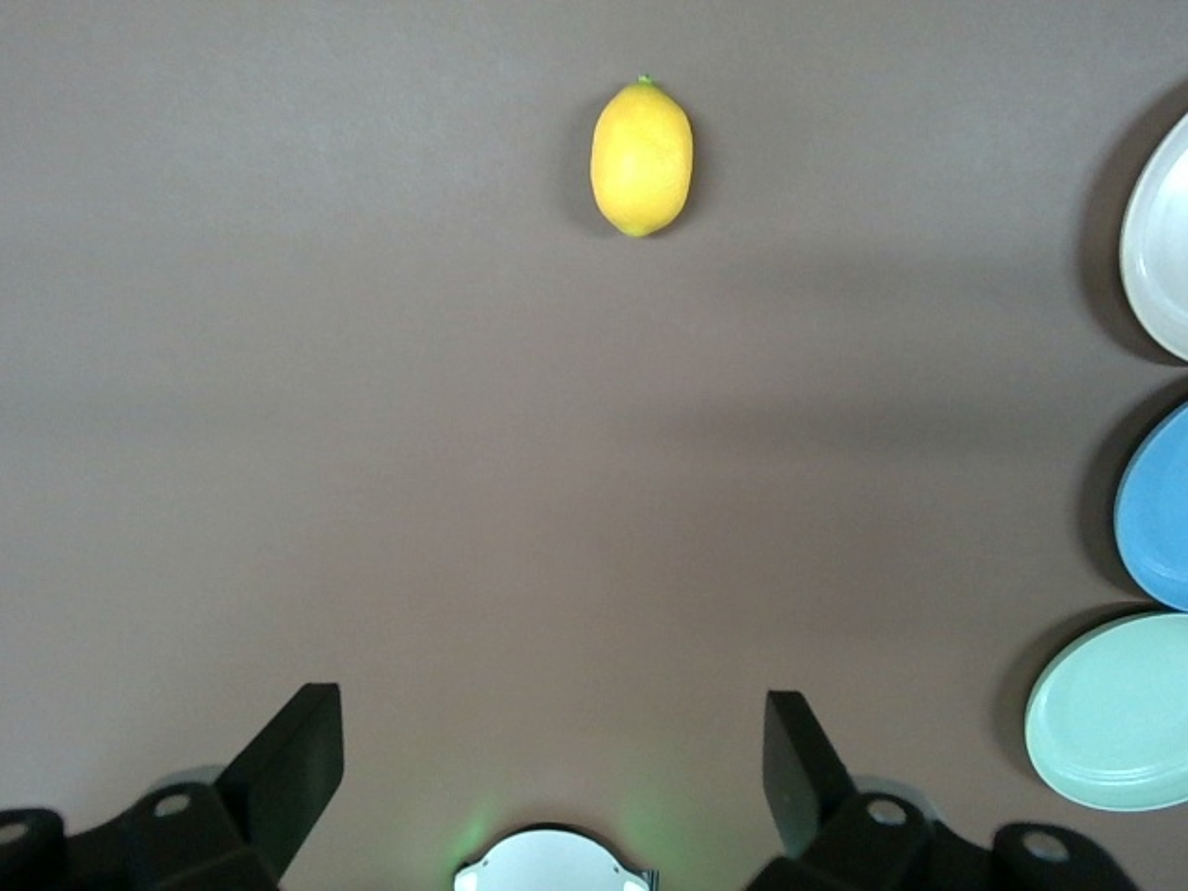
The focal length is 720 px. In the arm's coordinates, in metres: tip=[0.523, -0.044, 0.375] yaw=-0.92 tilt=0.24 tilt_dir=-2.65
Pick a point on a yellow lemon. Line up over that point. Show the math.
Yellow lemon: pixel (639, 160)
Where the gripper would land: (604, 373)
Gap right in the image ~ 0.025 m
Gap up in the image ~ 0.140 m
Image right, in the arm's axes = (cos(yaw), sin(yaw)) = (cos(-0.92), sin(-0.92)) = (0.606, -0.796)
Image up, in the arm's axes = (-sin(yaw), cos(yaw)) = (0.796, 0.606)
Move = gap right * image right + gap up * image up = 0.025 * (0.606, -0.796) + 0.140 * (0.796, 0.606) = (0.127, 0.065) m
New position = tip + move = (0.523, -0.044) + (0.127, 0.065) = (0.650, 0.021) m
Distance to move = sqrt(0.127**2 + 0.065**2) = 0.143 m
Lined up before the move (within 0.02 m)? 0.143 >= 0.02, so no
